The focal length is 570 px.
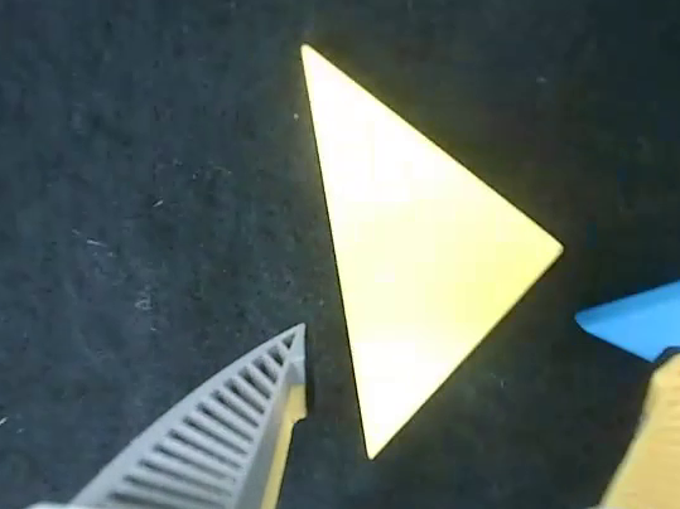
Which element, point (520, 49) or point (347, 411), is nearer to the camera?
point (520, 49)

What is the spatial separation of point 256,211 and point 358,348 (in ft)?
0.13

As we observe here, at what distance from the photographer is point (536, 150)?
12.1 cm

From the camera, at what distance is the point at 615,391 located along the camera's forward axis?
14.0cm

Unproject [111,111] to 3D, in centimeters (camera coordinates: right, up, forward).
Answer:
(-4.7, 3.0, 12.0)

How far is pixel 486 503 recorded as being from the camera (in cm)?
15.3

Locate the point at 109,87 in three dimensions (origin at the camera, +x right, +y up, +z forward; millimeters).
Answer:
(-47, 34, 118)

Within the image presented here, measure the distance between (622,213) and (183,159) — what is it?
9.5cm

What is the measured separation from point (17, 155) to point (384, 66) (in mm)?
80

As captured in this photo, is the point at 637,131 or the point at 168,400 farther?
the point at 168,400

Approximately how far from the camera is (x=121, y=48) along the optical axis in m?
0.12

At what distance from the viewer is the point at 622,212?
12.5 cm

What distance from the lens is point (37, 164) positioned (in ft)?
0.41

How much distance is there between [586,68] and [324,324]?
78 millimetres

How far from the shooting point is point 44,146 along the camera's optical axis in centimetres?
12.2

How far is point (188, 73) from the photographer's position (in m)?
0.12

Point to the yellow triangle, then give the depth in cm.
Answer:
[411, 276], 12.8 cm
